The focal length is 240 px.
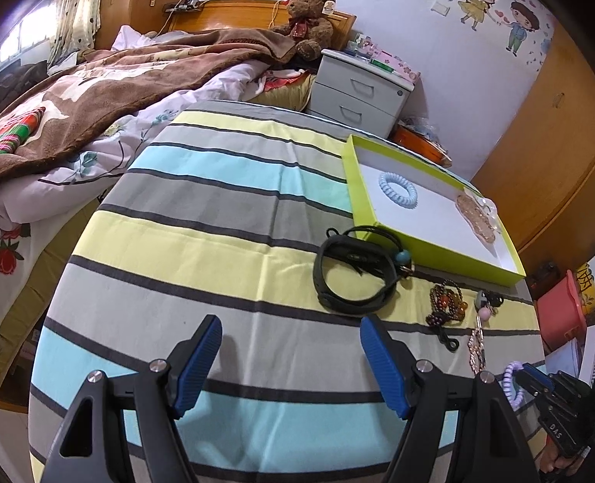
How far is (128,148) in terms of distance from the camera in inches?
12.61

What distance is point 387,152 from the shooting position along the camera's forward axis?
0.267 meters

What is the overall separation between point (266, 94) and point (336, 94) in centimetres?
33.3

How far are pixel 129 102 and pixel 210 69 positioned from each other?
0.292 meters

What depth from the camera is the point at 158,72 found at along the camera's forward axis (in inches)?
21.44

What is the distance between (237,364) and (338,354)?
0.061 meters

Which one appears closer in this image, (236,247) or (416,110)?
(236,247)

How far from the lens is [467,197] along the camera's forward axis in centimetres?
27.3

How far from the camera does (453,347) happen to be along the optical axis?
0.498 ft

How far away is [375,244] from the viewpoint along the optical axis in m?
0.171

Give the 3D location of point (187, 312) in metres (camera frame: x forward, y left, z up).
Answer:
(0.124, 0.064, -0.041)

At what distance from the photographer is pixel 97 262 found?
0.121 m

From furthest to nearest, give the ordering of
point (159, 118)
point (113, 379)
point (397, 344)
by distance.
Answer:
point (159, 118)
point (397, 344)
point (113, 379)

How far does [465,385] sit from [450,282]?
0.488 feet

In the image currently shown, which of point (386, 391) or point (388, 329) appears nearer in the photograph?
point (386, 391)

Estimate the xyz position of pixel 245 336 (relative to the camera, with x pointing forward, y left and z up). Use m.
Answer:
(0.125, 0.029, -0.054)

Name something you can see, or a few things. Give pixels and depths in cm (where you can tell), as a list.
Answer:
- black wristband (351,275): 17.1 cm
- brown blanket (120,79)
- grey nightstand (363,94): 82.0 cm

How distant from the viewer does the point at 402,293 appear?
0.175m
